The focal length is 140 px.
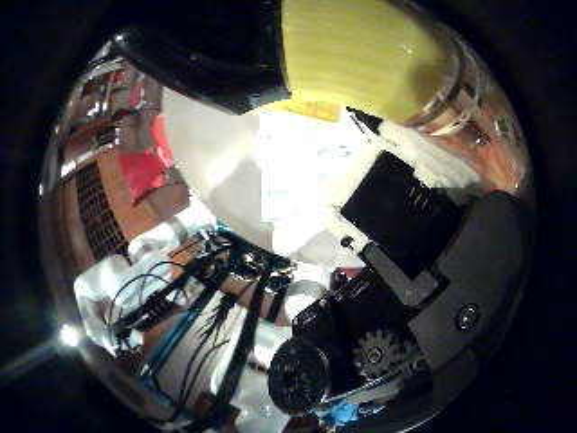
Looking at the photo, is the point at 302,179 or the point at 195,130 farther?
the point at 195,130

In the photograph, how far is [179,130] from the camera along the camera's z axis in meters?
0.290

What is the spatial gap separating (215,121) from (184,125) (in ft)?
0.417

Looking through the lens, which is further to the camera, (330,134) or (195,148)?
(195,148)

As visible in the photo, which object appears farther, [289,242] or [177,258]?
[177,258]

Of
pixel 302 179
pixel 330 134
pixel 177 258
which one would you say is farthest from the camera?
pixel 177 258

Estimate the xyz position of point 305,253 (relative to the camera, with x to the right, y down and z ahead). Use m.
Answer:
(0.044, 0.101, 0.335)

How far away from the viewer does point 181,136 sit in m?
0.296

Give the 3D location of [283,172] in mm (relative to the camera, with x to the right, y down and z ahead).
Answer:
(-7, -71, 233)

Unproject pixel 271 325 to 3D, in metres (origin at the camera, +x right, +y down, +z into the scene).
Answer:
(-0.035, 0.238, 0.239)

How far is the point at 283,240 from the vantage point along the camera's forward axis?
24.6 cm

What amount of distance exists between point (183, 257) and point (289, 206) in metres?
2.923

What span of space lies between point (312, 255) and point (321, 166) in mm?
218

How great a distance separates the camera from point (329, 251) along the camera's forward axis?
0.310 meters

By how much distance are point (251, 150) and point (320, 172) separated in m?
0.148

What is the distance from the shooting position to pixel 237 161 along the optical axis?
28.1 centimetres

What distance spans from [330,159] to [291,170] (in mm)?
68

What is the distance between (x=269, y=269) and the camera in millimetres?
402

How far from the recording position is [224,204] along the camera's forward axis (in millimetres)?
352

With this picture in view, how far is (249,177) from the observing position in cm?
29.0

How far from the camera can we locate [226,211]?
362 millimetres

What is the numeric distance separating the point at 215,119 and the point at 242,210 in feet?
0.742

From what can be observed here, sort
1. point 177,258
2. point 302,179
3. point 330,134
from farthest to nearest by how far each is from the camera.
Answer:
1. point 177,258
2. point 302,179
3. point 330,134
